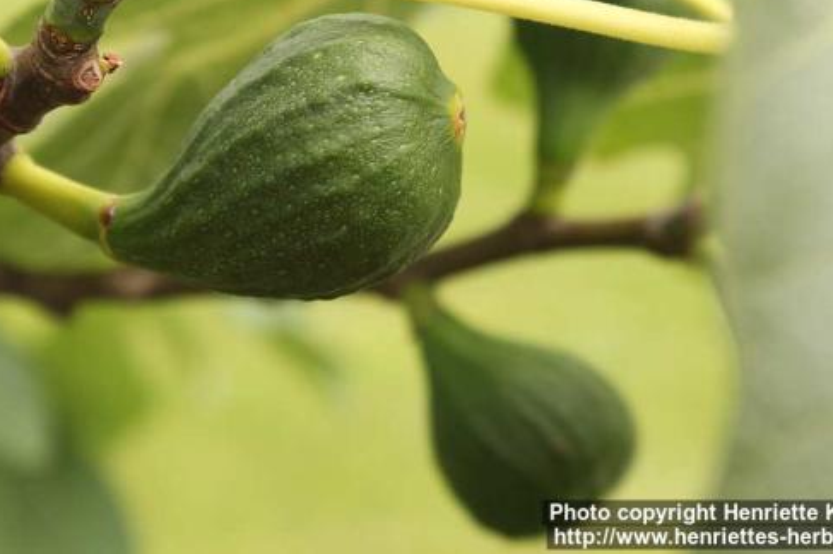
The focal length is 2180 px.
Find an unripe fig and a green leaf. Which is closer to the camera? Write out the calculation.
Unripe fig: at (307, 168), depth ~ 25.6 cm
Green leaf: at (811, 221), depth ~ 20.9 cm
Compare the depths: 20.9 < 25.6
Answer: green leaf
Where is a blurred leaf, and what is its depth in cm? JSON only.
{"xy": [224, 38], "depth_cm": 34.9}
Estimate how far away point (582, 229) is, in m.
0.368
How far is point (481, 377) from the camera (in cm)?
34.7
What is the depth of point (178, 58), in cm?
35.3
